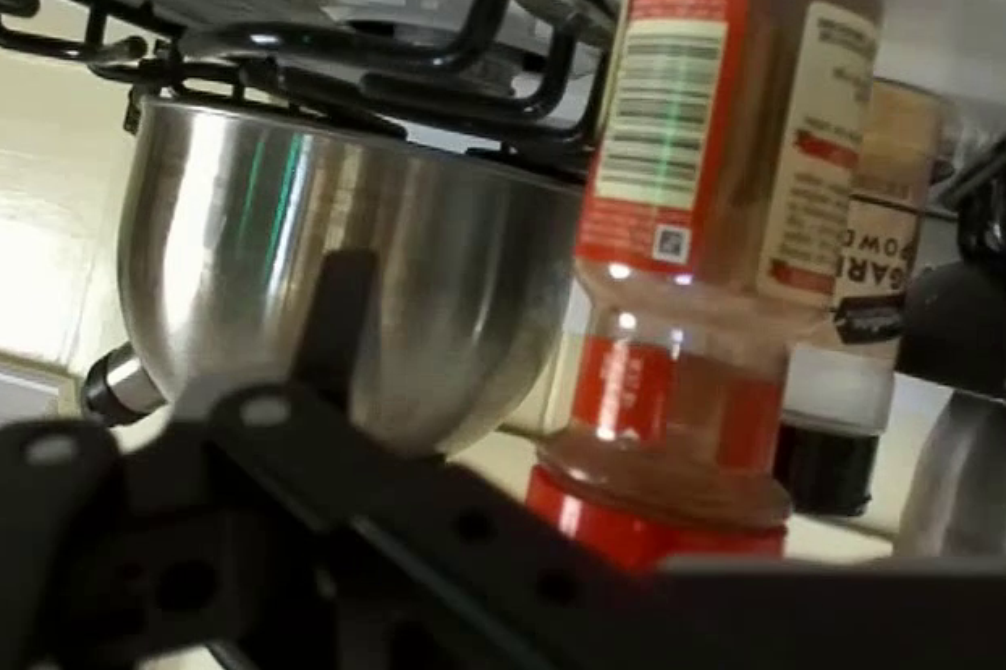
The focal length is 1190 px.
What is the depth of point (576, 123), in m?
0.344
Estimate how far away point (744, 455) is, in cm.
20.0
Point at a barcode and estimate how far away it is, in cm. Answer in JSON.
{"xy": [649, 165], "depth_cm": 19.8}
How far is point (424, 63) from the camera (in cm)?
23.1
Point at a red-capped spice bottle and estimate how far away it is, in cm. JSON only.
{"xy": [743, 60], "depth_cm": 19.4}
